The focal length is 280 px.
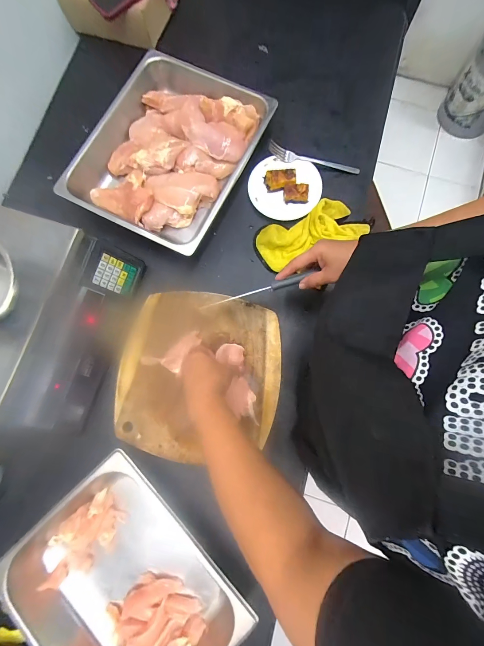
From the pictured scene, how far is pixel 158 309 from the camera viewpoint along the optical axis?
1.703ft

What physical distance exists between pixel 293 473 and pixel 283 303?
303 mm

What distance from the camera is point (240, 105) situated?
56.7 cm

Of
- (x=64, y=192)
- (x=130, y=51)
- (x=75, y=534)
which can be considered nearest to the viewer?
(x=75, y=534)

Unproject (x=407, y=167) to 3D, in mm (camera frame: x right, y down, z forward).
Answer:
(780, -732, 1324)

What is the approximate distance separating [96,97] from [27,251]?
0.43m

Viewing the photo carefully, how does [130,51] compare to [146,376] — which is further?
[130,51]

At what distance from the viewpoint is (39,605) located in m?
0.43

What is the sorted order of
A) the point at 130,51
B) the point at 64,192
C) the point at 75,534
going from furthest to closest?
the point at 130,51 > the point at 64,192 > the point at 75,534

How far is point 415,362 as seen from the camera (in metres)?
0.20

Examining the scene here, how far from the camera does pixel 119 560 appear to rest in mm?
477

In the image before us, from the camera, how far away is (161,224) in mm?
572

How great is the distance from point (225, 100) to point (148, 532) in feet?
2.69

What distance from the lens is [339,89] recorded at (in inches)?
25.93

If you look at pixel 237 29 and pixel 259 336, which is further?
pixel 237 29

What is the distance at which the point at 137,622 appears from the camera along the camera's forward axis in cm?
43.6

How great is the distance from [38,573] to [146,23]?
1.09 m

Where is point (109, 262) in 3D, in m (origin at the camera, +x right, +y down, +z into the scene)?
(-0.239, -0.109, 0.507)

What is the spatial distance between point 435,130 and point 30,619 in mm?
2060

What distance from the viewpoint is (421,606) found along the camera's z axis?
166 mm

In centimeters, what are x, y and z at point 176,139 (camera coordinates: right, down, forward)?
(-13.6, -38.0, 58.4)

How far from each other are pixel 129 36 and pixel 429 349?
0.89 meters
